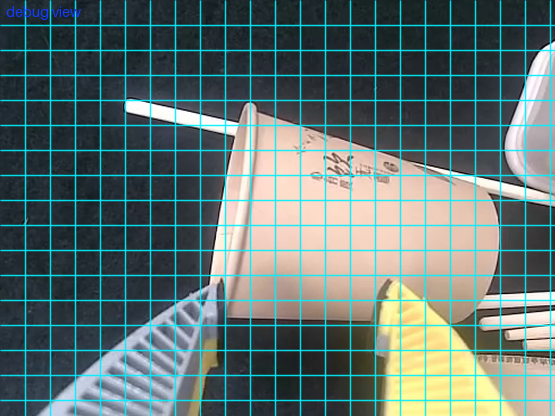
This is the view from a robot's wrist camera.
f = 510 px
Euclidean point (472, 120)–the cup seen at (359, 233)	11.0 centimeters
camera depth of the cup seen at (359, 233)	15.2 centimeters
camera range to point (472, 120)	23.0 centimeters
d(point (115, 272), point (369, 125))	12.7 centimeters
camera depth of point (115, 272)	21.2 centimeters
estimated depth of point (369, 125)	22.9 centimeters
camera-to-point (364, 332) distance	21.0 centimeters
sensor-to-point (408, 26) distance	24.0 centimeters
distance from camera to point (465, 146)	22.7 centimeters
